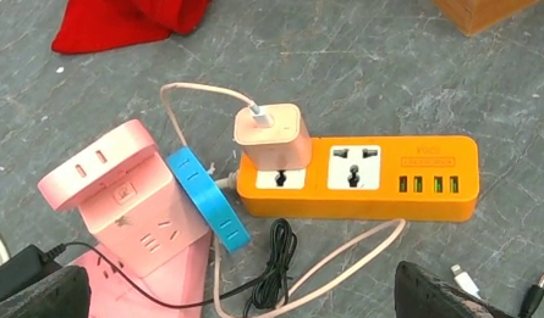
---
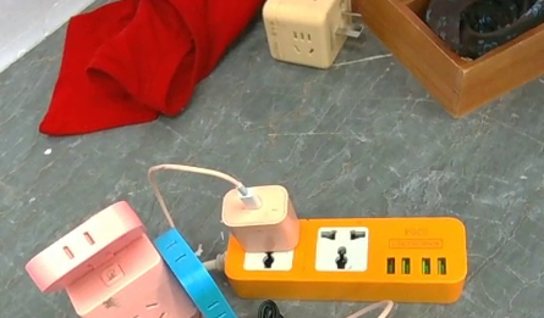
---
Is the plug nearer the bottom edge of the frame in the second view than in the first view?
Yes

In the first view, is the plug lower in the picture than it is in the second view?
No

